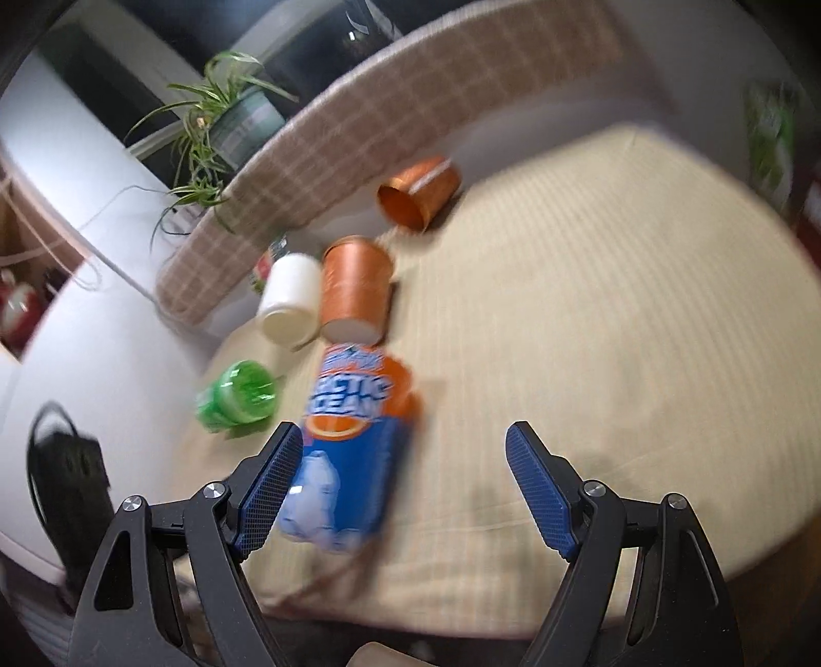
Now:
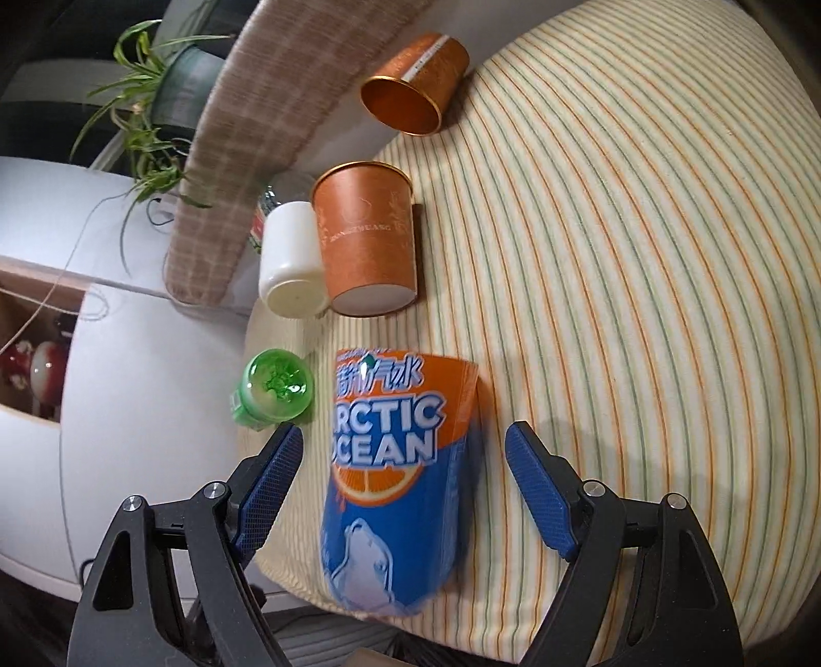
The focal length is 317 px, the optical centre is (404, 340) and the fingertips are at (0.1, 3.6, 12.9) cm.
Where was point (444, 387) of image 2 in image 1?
[395, 376]
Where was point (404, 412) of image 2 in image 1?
[367, 383]
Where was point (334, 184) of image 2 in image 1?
[345, 250]
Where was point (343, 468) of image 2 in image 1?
[317, 415]
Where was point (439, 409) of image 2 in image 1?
[389, 388]
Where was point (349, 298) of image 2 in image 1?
[335, 327]
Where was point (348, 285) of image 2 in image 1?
[338, 316]
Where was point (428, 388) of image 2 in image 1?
[385, 372]
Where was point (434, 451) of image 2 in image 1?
[380, 414]
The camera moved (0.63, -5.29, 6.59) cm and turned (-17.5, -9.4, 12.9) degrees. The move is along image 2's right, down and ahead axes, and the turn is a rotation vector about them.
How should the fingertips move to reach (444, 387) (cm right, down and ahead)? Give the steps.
In image 1: (395, 376)
Lens distortion: small
Corrected for the turn = (395, 376) rotated by (17.5, 9.4, -12.9) degrees = (445, 274)
Disparity in y = 274 - 387 = -113 px
Pixels from centre = 274 - 340 = -66 px
Depth = (focal length · move down - pixels from centre · move ahead) / disparity = (317 · (-5.29) - (-66) · 6.59) / (-113) = (-1676.93 - (-434.94)) / (-113) = -1241.99 / (-113) = 11.0 cm
Right of the camera = (x - centre x) · depth / focal length = (444 - 404) · 11.0 / 317 = 1.4 cm
Down from the camera = (y - centre y) · depth / focal length = (387 - 340) · 11.0 / 317 = 1.6 cm
From the fingertips = (right, down, depth) - fingertips = (1.4, 1.6, 11.0) - (0.1, 3.6, 12.9) = (1.3, -2.0, -1.9) cm
Would closing now pinch that exact spot? no
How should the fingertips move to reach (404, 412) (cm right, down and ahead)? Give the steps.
In image 1: (367, 383)
Lens distortion: small
Corrected for the turn = (367, 383) rotated by (17.5, 9.4, -12.9) degrees = (419, 287)
Disparity in y = 287 - 412 = -125 px
Pixels from centre = 287 - 340 = -53 px
Depth = (focal length · move down - pixels from centre · move ahead) / disparity = (317 · (-5.29) - (-53) · 6.59) / (-125) = (-1676.93 - (-349.27)) / (-125) = -1327.66 / (-125) = 10.6 cm
Right of the camera = (x - centre x) · depth / focal length = (404 - 404) · 10.6 / 317 = 0.0 cm
Down from the camera = (y - centre y) · depth / focal length = (412 - 340) · 10.6 / 317 = 2.4 cm
From the fingertips = (right, down, depth) - fingertips = (0.0, 2.4, 10.6) - (0.1, 3.6, 12.9) = (-0.1, -1.2, -2.3) cm
Would closing now pinch that exact spot? maybe
